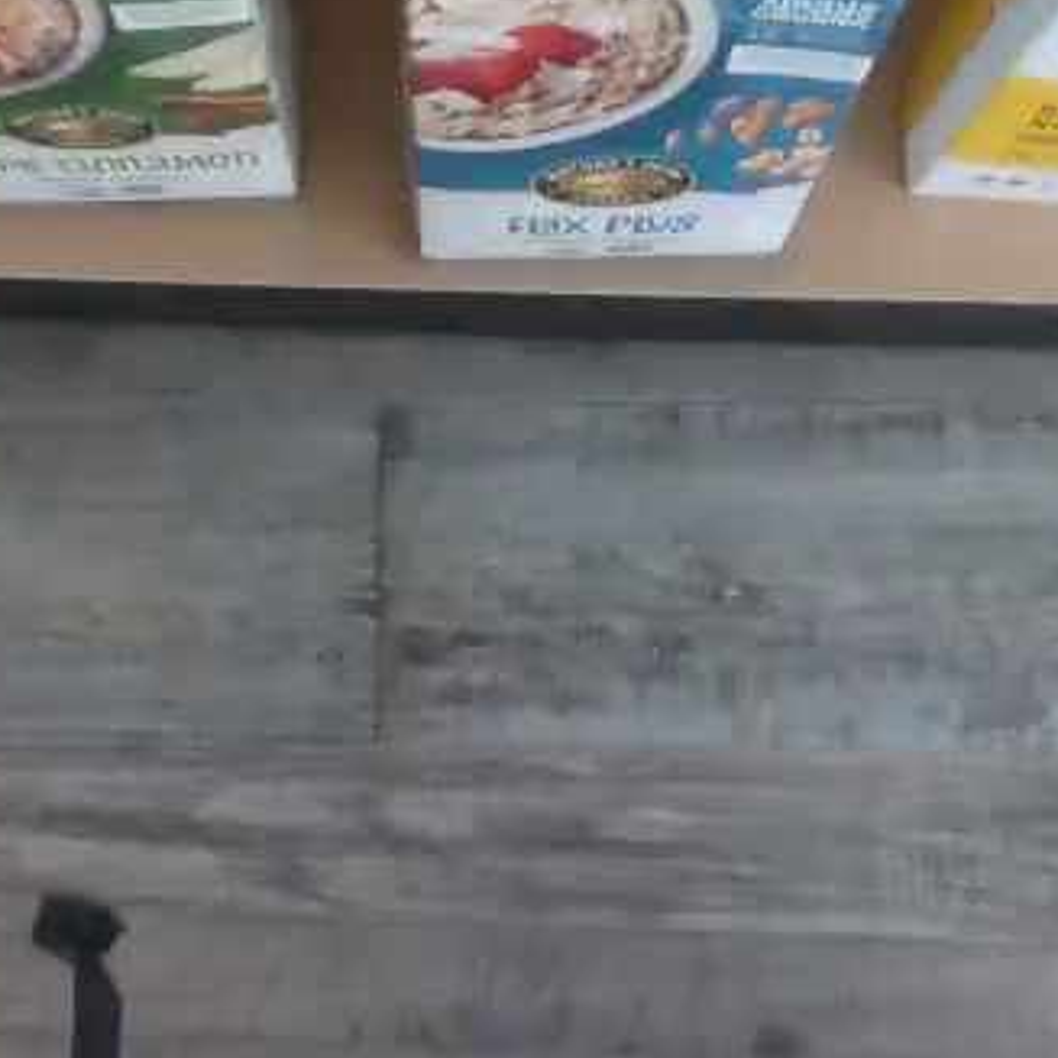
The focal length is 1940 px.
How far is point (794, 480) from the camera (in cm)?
75.8
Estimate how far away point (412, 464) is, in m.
0.770
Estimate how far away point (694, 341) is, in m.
0.767
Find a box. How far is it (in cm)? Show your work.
Location: (651, 30)
Edge pixels: (409, 38), (884, 38)
Size in pixels = 884 - 409 = 475 px
True size ≈ 12.3 cm
Depth = focal length · true size / size in pixels = 1940 · 12.3 / 475 = 50.2 cm
